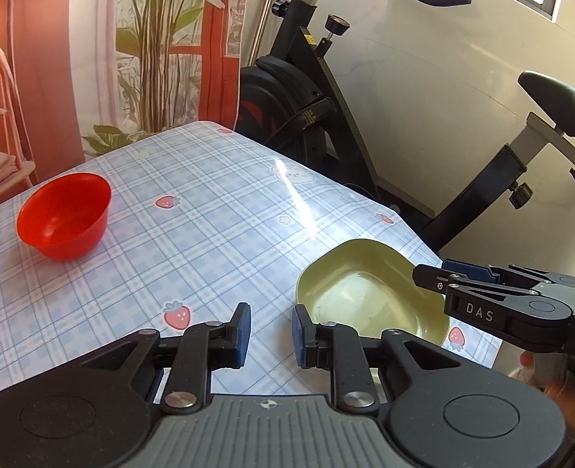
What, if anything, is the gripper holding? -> The gripper isn't holding anything; its fingers are open.
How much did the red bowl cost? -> Can't tell from the photo.
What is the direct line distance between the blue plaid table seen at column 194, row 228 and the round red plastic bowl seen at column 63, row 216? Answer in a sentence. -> The blue plaid table seen at column 194, row 228 and the round red plastic bowl seen at column 63, row 216 sit about 6.3 in from each other.
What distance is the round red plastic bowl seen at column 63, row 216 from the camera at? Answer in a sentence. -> Judging by eye, the round red plastic bowl seen at column 63, row 216 is 10.9 in from the camera.
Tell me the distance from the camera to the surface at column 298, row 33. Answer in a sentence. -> The z-distance from the camera to the surface at column 298, row 33 is 23.5 in.
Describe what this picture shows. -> A black gripper with open fingers reaches over a white table covering with blue checks, near a pale green bowl, with a red bowl farther away and a black metal frame behind.
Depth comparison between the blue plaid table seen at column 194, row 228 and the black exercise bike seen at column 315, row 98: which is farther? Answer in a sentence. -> Checking the blue plaid table seen at column 194, row 228 against the black exercise bike seen at column 315, row 98, the farther from the camera turns out to be the black exercise bike.
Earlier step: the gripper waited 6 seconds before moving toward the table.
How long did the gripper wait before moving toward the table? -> It waited 6 seconds.
